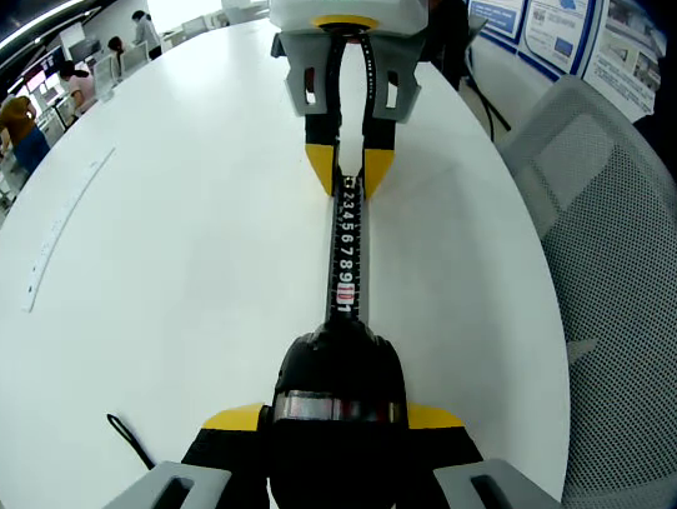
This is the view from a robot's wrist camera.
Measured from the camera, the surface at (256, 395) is 14 centimeters away.
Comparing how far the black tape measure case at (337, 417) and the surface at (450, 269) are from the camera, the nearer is the black tape measure case at (337, 417).
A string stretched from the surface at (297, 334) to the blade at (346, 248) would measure 7 centimeters.
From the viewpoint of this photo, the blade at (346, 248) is 18 centimeters away.
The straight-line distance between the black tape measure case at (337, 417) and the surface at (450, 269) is 15 centimeters.
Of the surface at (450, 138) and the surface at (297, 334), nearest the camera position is the surface at (297, 334).
